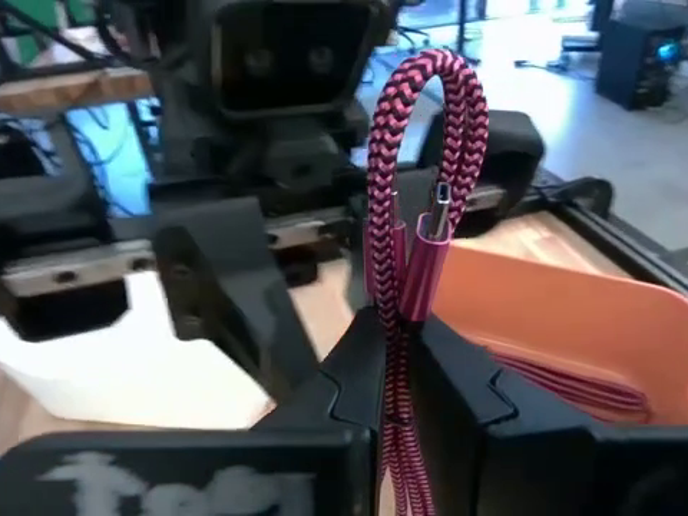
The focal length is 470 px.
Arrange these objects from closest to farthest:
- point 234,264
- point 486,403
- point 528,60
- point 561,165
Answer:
point 486,403 < point 234,264 < point 561,165 < point 528,60

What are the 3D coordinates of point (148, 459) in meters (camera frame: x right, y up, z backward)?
(-0.014, -0.015, -0.035)

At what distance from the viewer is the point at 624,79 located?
2914 millimetres

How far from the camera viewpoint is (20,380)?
330 millimetres

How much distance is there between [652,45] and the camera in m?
2.741

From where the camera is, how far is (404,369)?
10.0 cm

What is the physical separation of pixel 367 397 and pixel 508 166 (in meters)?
0.140

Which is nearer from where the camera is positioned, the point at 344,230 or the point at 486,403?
the point at 486,403

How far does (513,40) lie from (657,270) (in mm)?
4496

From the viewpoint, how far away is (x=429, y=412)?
0.291 ft

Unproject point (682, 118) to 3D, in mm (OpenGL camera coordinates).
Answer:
(2036, 840, -2701)

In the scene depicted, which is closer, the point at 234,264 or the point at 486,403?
the point at 486,403

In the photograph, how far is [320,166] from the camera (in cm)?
15.2

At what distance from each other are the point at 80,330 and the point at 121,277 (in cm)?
2.2

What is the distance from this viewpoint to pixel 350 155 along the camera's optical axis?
16.3 cm

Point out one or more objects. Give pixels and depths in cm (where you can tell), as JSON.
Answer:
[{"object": "pink cable", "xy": [426, 278]}, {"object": "orange bin", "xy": [592, 344], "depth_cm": 35.1}]

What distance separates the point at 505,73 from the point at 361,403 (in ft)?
13.538

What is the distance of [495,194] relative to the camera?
0.617 ft
